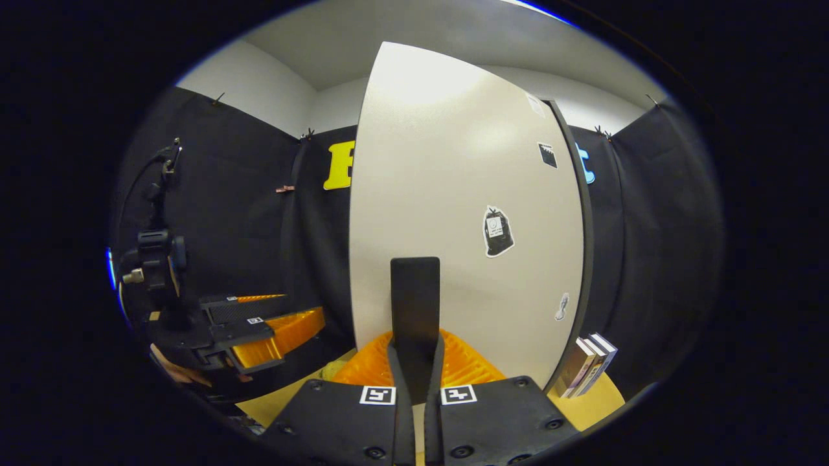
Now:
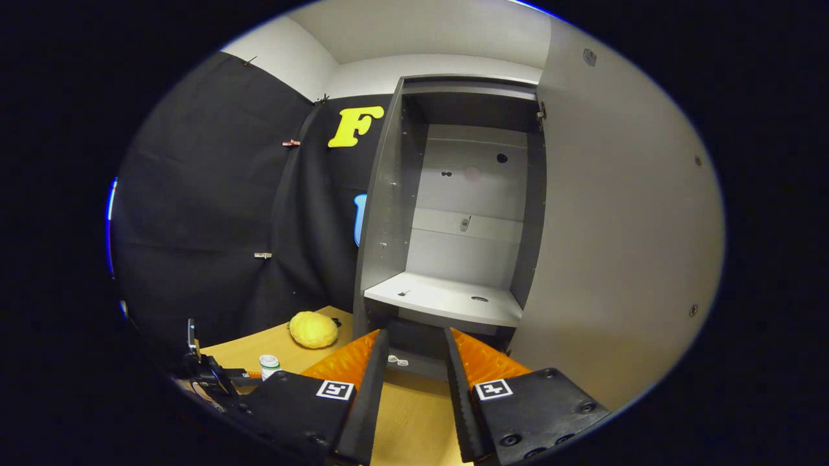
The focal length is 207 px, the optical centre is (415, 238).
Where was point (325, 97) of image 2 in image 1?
[310, 132]
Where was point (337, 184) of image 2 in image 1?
[338, 230]
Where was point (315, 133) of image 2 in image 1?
[307, 174]
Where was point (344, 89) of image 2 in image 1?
[329, 120]
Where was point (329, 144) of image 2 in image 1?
[324, 186]
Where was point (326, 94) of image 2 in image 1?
[310, 128]
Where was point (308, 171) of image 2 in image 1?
[308, 218]
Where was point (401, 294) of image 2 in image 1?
hidden
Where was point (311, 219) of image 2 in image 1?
[321, 269]
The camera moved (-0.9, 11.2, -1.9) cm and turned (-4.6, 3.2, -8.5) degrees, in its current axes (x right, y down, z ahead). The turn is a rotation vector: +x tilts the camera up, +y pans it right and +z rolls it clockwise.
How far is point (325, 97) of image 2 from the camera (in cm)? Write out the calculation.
Same point in image 1: (310, 132)
Lens distortion: too large to triangulate
Depth by eye ≈ 86.3 cm
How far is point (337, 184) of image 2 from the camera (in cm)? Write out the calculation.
Same point in image 1: (338, 230)
Lens distortion: too large to triangulate
Depth by eye ≈ 83.5 cm
